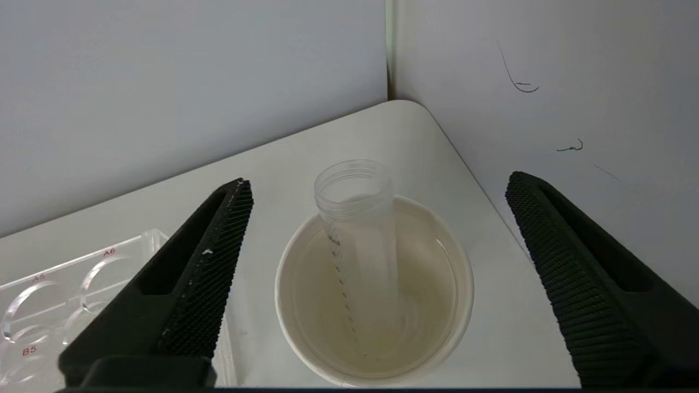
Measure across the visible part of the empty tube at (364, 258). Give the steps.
True size ≈ 2.7 cm
Edges: (334, 266), (395, 251)
Apparent size = √((395 − 334)² + (266 − 251)²) = 63 px
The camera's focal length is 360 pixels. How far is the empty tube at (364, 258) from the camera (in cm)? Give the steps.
Distance from the camera = focal length × true size / apparent size = 360 × 2.7 / 63 = 15.4 cm
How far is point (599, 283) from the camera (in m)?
0.08
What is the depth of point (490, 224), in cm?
24.4
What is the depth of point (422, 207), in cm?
15.5
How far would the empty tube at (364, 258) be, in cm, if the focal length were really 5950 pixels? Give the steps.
Distance from the camera = focal length × true size / apparent size = 5950 × 2.7 / 63 = 255.0 cm
